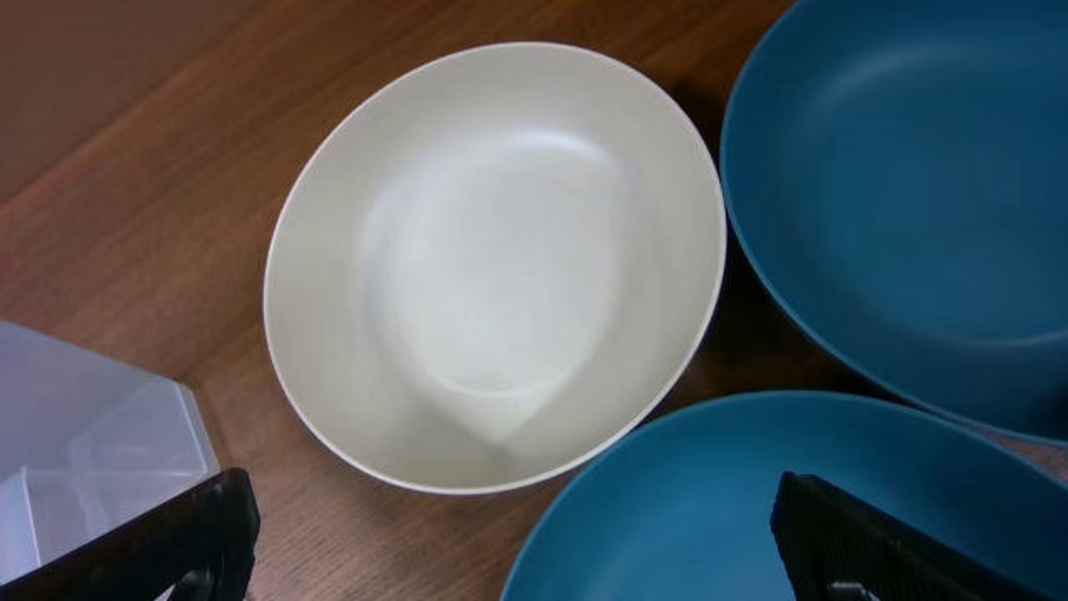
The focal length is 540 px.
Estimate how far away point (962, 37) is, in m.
0.242
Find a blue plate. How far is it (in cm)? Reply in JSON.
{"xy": [654, 531], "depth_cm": 20.6}
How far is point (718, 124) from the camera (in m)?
0.271
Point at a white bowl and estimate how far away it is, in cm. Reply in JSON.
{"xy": [498, 244], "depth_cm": 27.7}
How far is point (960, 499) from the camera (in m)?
0.175
